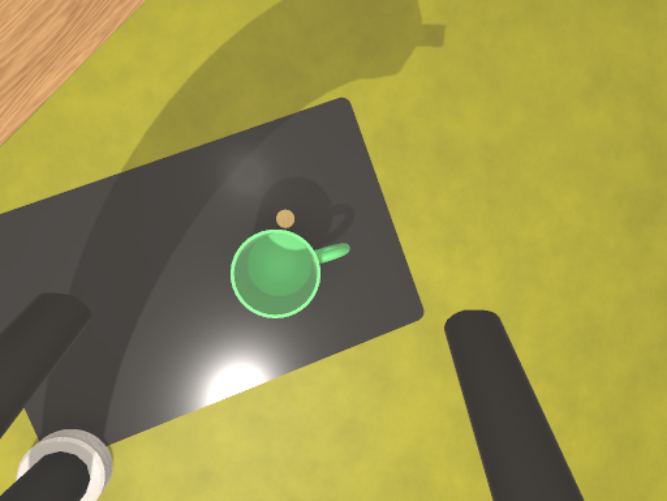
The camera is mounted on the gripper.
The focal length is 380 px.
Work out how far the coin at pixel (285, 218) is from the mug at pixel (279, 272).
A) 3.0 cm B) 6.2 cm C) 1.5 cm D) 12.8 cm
B) 6.2 cm
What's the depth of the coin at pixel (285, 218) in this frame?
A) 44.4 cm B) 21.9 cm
A) 44.4 cm
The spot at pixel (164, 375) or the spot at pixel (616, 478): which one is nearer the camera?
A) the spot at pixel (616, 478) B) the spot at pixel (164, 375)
B) the spot at pixel (164, 375)
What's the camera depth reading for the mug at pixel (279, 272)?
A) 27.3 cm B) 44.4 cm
B) 44.4 cm
